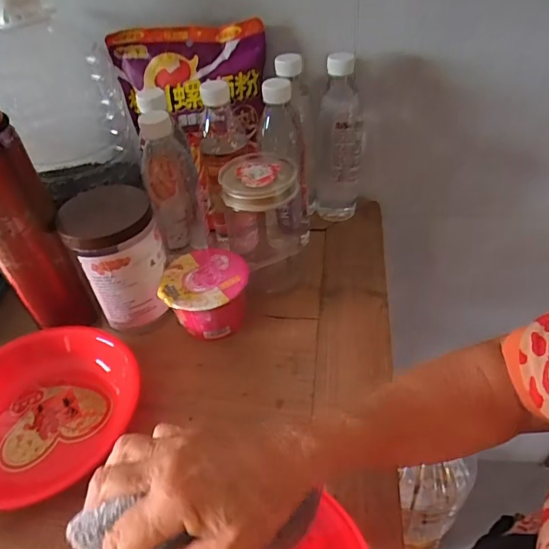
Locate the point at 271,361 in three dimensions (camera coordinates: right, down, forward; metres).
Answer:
(-0.004, 0.095, 0.515)

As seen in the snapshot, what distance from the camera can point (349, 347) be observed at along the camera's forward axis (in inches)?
20.43

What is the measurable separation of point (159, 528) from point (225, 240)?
1.488 ft

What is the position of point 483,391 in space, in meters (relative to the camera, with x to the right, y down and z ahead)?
(0.142, 0.079, 0.318)

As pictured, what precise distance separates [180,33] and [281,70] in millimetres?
131

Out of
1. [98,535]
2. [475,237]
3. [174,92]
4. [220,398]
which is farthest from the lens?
[475,237]

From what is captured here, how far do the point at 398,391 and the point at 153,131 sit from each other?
34.3cm

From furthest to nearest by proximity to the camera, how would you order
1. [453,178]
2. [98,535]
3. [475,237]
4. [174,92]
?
[475,237] → [453,178] → [174,92] → [98,535]

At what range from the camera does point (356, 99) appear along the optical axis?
602 mm

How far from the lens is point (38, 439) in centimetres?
45.8

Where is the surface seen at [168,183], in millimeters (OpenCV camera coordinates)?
(-120, -103, 528)

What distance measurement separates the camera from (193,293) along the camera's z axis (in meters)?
0.51

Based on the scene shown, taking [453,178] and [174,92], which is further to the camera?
[453,178]

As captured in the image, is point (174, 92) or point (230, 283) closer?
point (230, 283)

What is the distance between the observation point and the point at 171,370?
1.693 feet

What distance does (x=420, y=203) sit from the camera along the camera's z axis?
2.393 feet

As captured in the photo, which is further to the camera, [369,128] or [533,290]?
[533,290]

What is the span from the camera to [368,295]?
0.58m

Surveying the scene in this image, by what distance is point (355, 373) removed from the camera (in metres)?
0.49

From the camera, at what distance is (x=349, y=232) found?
2.185 feet

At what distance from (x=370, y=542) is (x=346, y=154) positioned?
46.7 centimetres

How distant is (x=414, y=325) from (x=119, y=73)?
698 mm

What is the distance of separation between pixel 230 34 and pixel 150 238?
0.903ft
